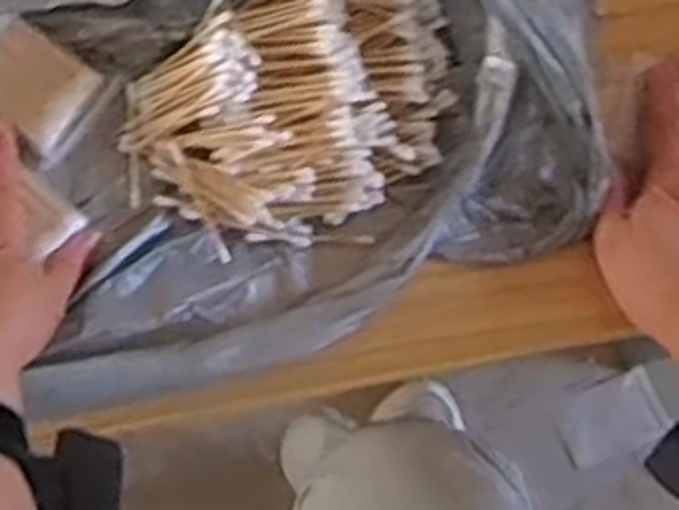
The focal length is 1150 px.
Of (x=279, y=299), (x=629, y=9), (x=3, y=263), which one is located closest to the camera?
(x=3, y=263)

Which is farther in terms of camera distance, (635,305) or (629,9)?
(629,9)

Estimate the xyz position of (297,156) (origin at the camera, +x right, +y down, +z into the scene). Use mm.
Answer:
(-23, -52, 614)

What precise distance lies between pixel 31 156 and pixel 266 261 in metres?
0.143

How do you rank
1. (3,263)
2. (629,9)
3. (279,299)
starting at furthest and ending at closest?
(629,9)
(279,299)
(3,263)

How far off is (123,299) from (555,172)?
0.248 metres

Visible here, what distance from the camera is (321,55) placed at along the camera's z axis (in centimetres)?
60.8

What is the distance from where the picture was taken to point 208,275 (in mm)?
616

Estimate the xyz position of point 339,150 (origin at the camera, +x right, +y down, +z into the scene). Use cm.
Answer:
(-0.1, -5.5, 61.3)

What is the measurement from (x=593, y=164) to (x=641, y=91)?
73mm

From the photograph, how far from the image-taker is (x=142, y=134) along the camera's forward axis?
2.061 feet

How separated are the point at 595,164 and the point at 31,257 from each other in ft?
0.985

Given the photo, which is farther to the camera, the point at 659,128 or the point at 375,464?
the point at 659,128

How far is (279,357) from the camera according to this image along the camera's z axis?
604 mm

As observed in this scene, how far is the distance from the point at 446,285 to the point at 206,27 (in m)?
0.192

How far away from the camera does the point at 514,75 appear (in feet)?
2.022

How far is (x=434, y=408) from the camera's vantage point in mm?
1097

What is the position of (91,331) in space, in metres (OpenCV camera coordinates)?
(-0.129, 0.040, 0.591)

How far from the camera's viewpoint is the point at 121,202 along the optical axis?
62.1 centimetres

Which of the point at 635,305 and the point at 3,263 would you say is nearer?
the point at 3,263

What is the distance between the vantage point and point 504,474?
0.652 meters

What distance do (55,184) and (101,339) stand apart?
0.096 meters

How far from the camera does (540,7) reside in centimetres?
59.4
